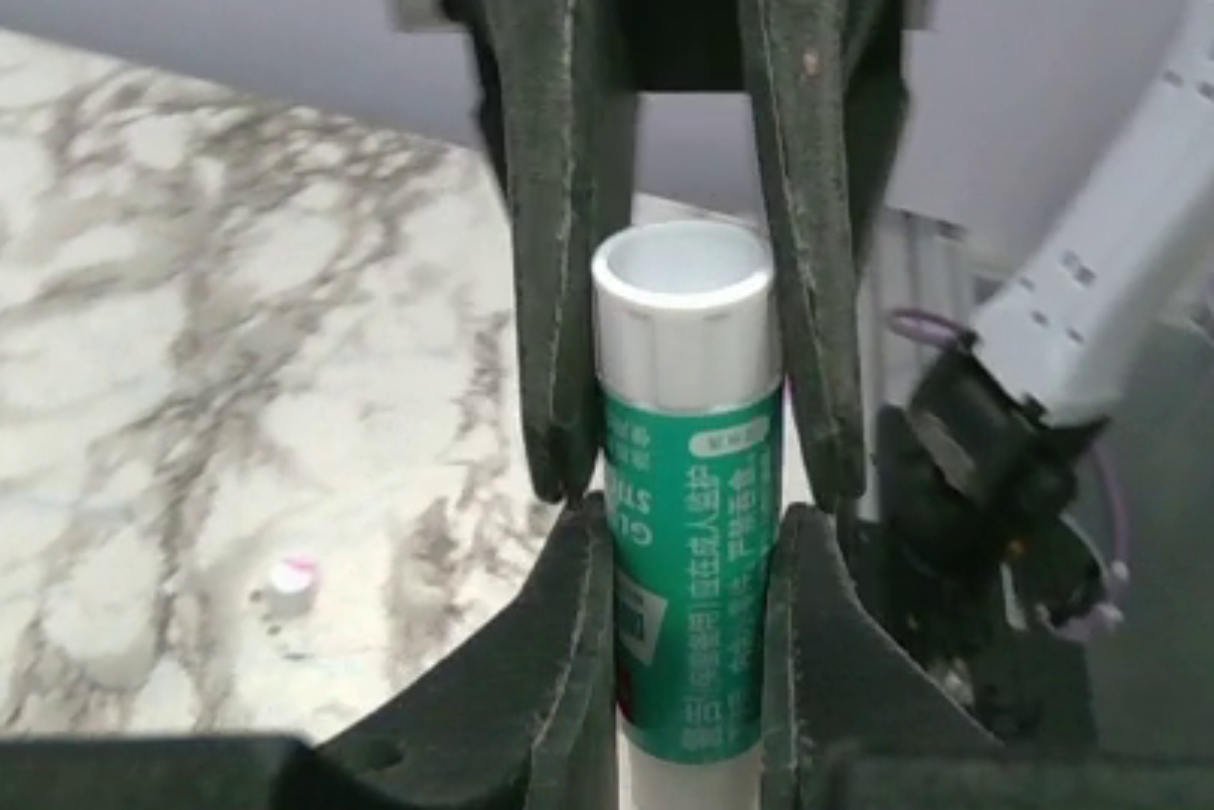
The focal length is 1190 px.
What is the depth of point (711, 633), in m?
0.123
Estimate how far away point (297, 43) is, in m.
0.791
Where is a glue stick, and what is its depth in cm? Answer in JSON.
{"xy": [690, 385], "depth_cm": 11.1}
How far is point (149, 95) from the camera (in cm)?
75.0
